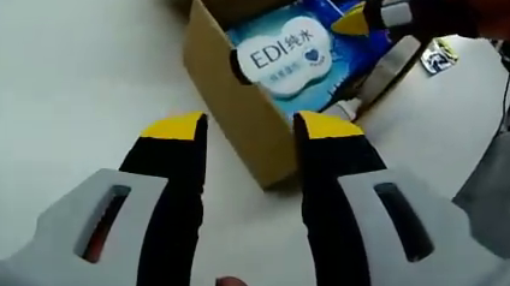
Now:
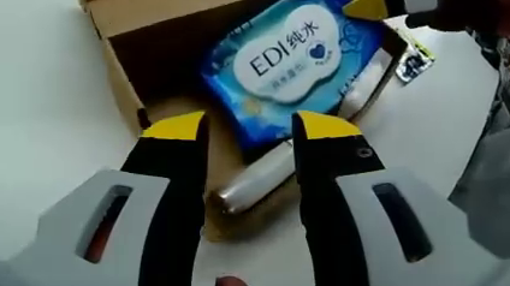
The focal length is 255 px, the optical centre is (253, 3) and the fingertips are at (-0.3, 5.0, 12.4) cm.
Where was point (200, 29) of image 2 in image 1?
[262, 2]
